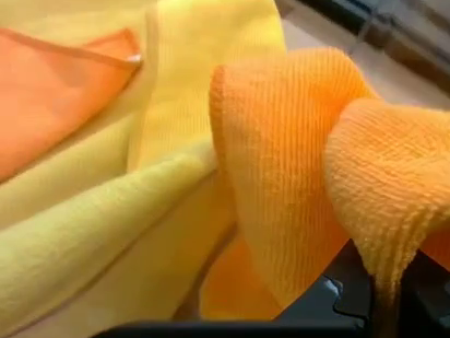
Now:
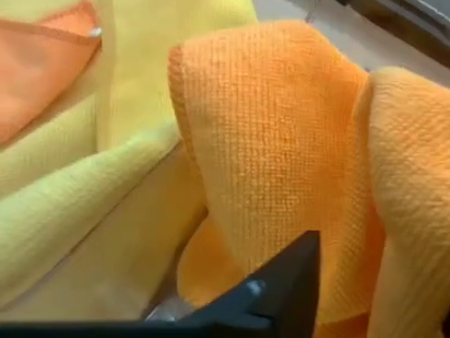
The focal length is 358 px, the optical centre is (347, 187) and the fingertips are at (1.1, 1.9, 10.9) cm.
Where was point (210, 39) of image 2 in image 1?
[251, 62]
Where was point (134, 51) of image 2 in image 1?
[173, 76]
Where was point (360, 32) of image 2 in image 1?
[394, 76]
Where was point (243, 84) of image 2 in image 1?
[279, 104]
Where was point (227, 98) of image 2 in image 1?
[264, 116]
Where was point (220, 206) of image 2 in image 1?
[250, 222]
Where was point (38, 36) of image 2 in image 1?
[81, 59]
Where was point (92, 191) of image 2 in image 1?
[136, 205]
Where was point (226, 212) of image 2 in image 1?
[256, 229]
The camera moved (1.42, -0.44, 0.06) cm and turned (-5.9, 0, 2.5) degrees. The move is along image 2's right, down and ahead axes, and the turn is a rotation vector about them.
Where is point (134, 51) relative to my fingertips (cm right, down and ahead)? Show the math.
In image 1: (173, 76)
Lens distortion: small
Without the rotation = (173, 76) rotated by (5.9, 0, -2.5) degrees = (161, 42)
Parallax in x = 161 - 134 = 27 px
Pixels from centre = 161 - 347 = -186 px
Depth = (focal length × move right - pixels from centre × move ahead) / parallax = (358 × 1.42 - (-186) × 0.06) / 27 = (508.36 - (-11.16)) / 27 = 519.52 / 27 = 19.2 cm
Right of the camera ≈ -11.6 cm
Down from the camera ≈ -7.4 cm
Offset = (right, down, depth) - fingertips = (-11.6, -7.4, 19.2) - (1.1, 1.9, 10.9) = (-12.7, -9.3, 8.3) cm
Between the fingers? no
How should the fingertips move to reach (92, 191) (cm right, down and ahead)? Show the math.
In image 1: (136, 205)
Lens distortion: small
Without the rotation = (136, 205) rotated by (5.9, 0, -2.5) degrees = (136, 177)
Parallax in x = 136 - 92 = 44 px
Pixels from centre = 136 - 347 = -211 px
Depth = (focal length × move right - pixels from centre × move ahead) / parallax = (358 × 1.42 - (-211) × 0.06) / 44 = (508.36 - (-12.66)) / 44 = 521.02 / 44 = 11.8 cm
Right of the camera = (x - centre x) × depth / focal length = (92 - 347) × 11.8 / 358 = -8.4 cm
Down from the camera = (y - centre y) × depth / focal length = (191 - 187) × 11.8 / 358 = 0.1 cm
Offset = (right, down, depth) - fingertips = (-8.4, 0.1, 11.8) - (1.1, 1.9, 10.9) = (-9.5, -1.8, 0.9) cm
Between the fingers? no
